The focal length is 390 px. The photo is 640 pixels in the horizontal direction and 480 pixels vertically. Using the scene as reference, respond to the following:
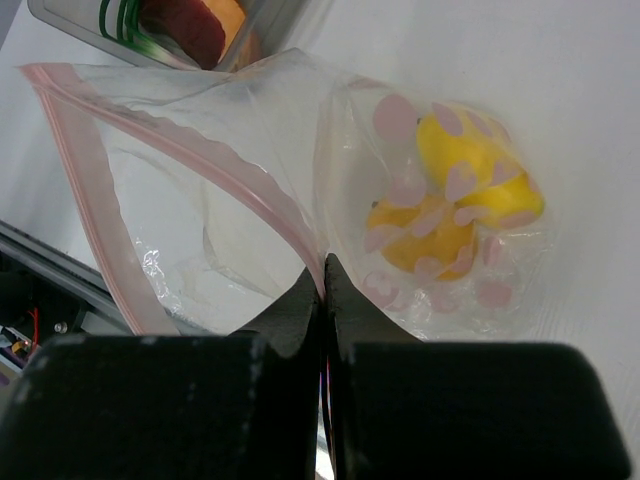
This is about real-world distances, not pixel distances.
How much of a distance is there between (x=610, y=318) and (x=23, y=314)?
600 millimetres

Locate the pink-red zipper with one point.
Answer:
(91,171)

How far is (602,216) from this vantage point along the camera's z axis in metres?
0.314

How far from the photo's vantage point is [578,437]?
2.8cm

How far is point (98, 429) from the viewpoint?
0.098ft

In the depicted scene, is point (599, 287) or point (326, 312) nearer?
point (326, 312)

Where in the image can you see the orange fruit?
(420,240)

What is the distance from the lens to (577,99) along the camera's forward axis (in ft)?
1.118

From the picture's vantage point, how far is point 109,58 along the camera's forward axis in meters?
0.540

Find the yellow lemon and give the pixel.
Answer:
[480,171]

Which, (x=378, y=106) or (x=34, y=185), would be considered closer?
(x=378, y=106)

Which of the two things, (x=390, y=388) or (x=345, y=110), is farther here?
(x=345, y=110)

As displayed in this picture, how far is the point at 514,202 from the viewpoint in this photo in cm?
30.4

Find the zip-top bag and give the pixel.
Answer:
(230, 120)

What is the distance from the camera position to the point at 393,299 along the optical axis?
0.333 meters

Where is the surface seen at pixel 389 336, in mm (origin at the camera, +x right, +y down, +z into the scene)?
(16, 25, 81)

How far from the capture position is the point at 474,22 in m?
0.389

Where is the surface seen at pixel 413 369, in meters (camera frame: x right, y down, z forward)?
(0.008, 0.013, 0.032)

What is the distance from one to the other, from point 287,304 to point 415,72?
0.355 m

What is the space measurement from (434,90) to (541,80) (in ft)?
0.312

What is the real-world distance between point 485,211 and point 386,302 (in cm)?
11.0
